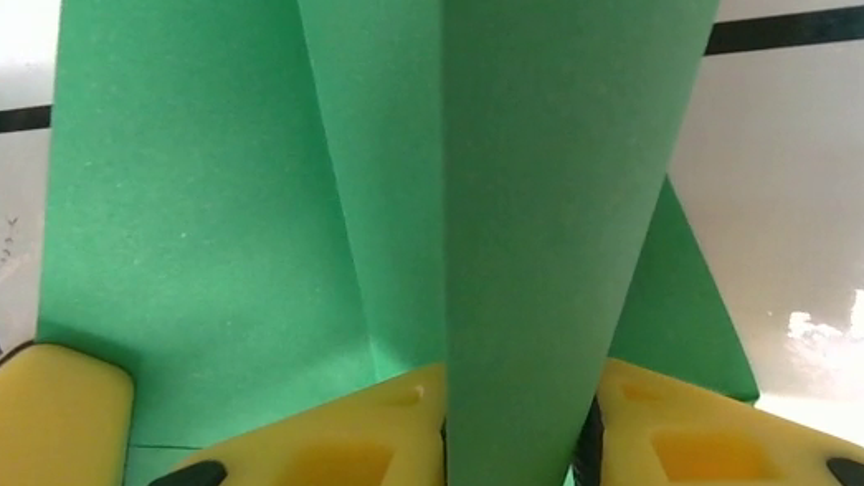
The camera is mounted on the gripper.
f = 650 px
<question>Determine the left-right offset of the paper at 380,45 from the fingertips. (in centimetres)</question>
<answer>Left: 1.7 cm</answer>
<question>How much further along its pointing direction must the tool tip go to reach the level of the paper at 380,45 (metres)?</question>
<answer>0.009 m</answer>
